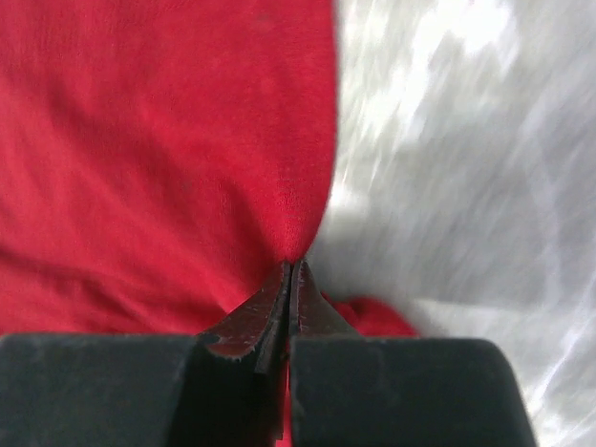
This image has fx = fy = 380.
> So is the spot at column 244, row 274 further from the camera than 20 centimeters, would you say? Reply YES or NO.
NO
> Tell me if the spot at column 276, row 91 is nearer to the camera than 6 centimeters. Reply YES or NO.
NO
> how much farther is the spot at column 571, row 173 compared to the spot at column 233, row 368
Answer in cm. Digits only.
6.3
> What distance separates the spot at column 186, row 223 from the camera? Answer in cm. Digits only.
15.2
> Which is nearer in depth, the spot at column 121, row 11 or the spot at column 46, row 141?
spot at column 121, row 11
